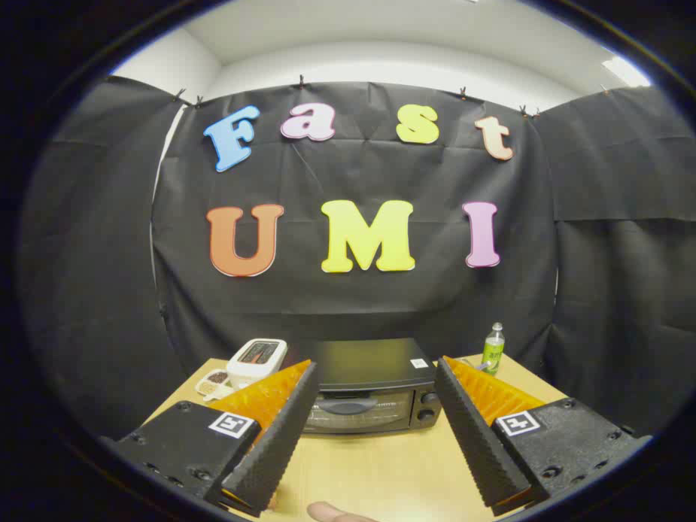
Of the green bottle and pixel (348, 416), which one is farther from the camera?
green bottle
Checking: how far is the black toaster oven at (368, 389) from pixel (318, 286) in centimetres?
58.2
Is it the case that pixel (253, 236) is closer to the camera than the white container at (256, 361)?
no
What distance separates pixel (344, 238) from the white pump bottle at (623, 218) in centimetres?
not in view
